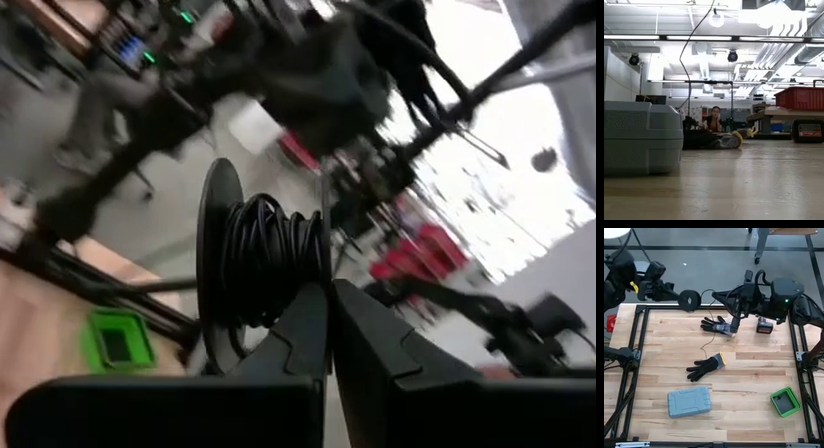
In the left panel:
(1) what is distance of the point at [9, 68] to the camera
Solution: 247 centimetres
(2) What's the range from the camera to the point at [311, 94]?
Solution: 24 centimetres
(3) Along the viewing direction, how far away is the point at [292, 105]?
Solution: 25 centimetres
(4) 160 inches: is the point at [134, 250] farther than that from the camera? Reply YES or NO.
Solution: NO
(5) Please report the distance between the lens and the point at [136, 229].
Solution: 264 centimetres
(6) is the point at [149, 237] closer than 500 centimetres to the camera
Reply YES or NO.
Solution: YES
